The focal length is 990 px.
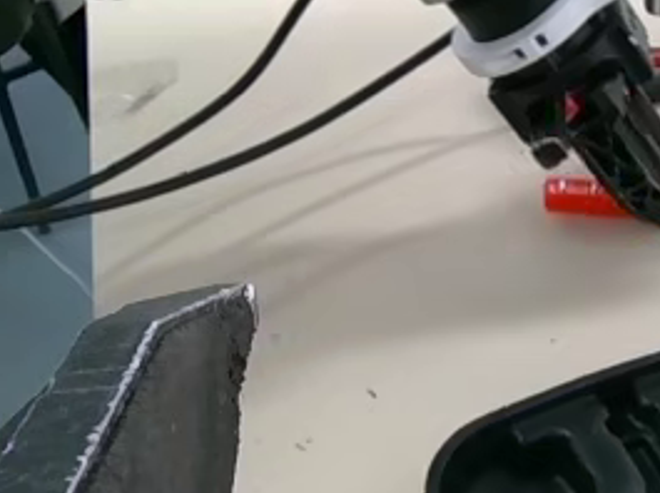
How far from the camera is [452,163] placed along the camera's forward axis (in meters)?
0.458

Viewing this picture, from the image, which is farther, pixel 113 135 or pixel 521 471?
pixel 113 135

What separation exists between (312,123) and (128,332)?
410 millimetres

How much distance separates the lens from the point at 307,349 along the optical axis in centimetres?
37.9

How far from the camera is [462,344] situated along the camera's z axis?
36.9 centimetres

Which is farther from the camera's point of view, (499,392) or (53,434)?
(499,392)

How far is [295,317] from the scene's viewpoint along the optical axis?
0.393 metres

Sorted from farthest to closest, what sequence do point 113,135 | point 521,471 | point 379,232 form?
point 113,135 > point 379,232 > point 521,471

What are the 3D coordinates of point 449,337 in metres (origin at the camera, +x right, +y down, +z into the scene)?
(0.046, 0.034, 0.373)

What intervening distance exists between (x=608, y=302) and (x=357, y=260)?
105 millimetres

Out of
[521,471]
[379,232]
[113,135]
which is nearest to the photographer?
[521,471]

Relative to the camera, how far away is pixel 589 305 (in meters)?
0.375

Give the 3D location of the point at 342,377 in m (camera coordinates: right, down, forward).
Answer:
(0.006, 0.048, 0.366)

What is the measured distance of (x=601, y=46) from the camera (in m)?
0.358

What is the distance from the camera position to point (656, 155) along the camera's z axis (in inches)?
15.20

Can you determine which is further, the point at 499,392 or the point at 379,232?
the point at 379,232

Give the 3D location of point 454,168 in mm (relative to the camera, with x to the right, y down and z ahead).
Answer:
(58, -36, 455)

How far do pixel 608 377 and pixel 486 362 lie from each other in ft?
0.200

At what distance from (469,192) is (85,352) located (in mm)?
372

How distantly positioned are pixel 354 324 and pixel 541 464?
105mm

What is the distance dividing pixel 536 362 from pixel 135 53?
317mm

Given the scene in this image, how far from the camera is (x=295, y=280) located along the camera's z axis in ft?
1.343

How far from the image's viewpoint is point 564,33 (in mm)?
351
